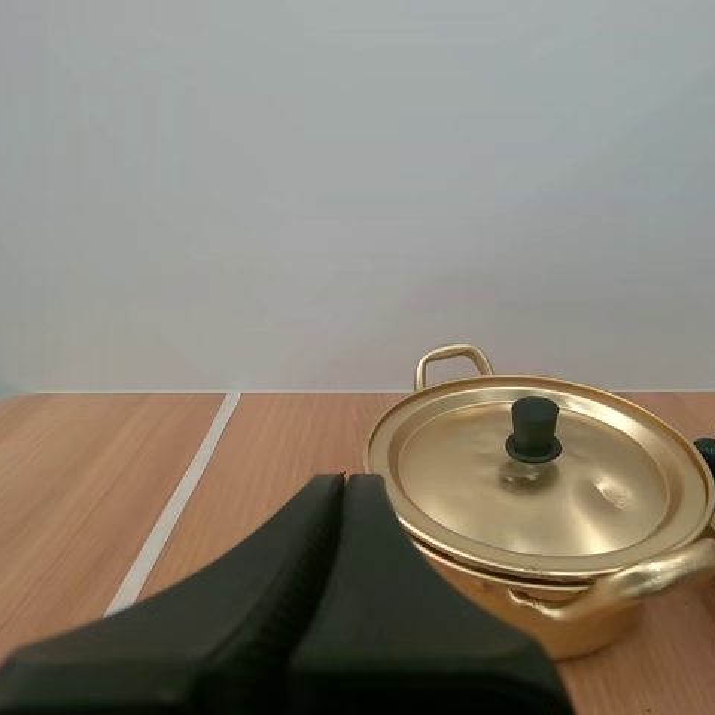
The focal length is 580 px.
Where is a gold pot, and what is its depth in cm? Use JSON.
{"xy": [563, 617], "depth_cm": 22.1}
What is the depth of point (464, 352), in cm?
37.7
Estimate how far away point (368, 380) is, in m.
0.50
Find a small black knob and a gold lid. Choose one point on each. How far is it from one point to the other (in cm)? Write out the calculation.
Small black knob: pixel (532, 426), depth ~ 27.6 cm
Gold lid: pixel (578, 477), depth ~ 27.4 cm
Gap across the image ~ 3.2 cm
Depth gap = 27.6 - 27.4 = 0.2 cm
Total distance = sqrt(gap across the image**2 + depth gap**2) = sqrt(3.2**2 + 0.2**2) = 3.2 cm
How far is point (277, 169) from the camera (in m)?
0.42
